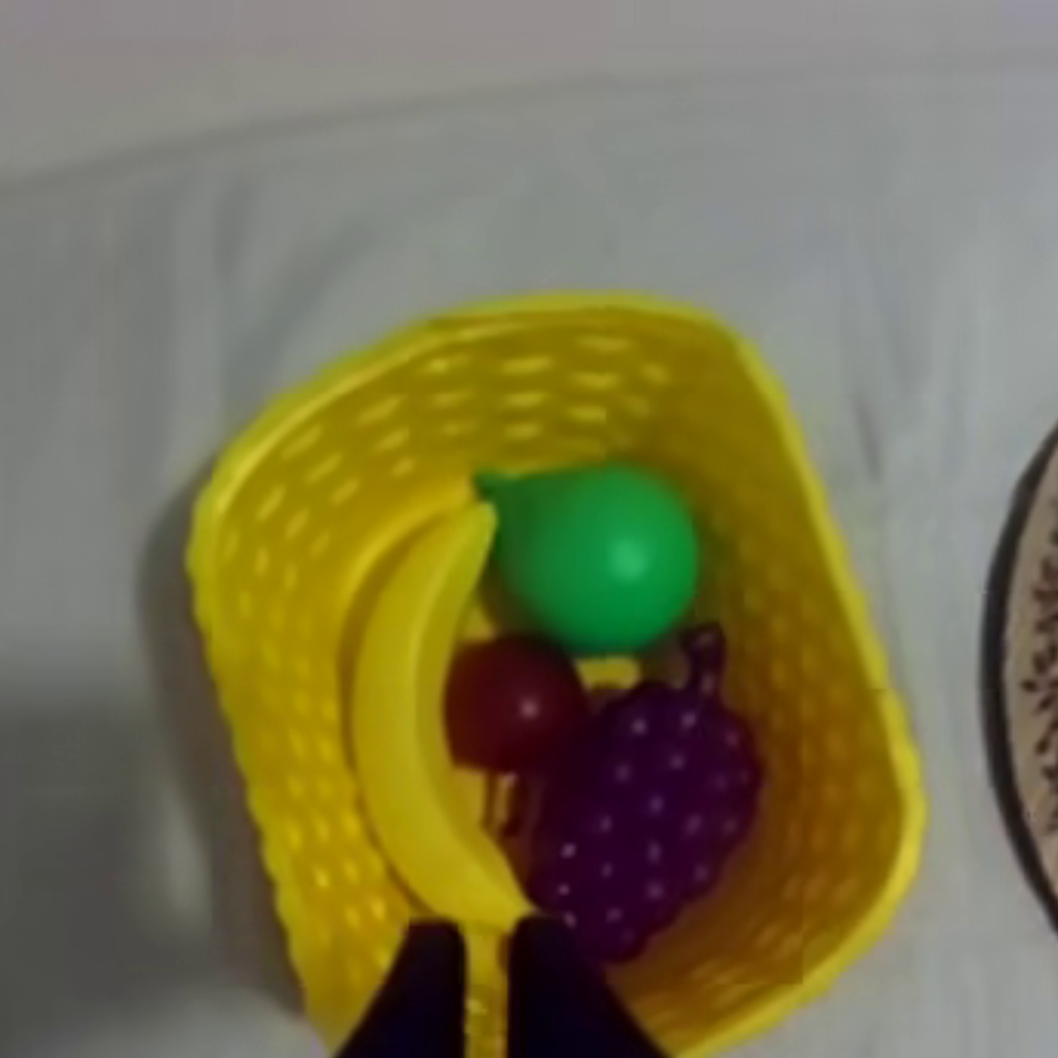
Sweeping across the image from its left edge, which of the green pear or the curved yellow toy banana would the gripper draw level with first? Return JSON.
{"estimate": "the curved yellow toy banana"}

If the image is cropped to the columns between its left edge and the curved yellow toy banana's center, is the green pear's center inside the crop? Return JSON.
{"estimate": "no"}

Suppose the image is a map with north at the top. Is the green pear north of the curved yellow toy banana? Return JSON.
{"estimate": "yes"}

